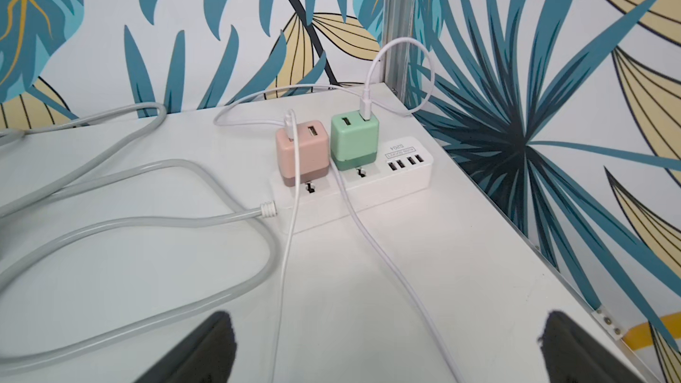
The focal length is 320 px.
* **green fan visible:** no
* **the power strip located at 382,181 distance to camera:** 313 millimeters
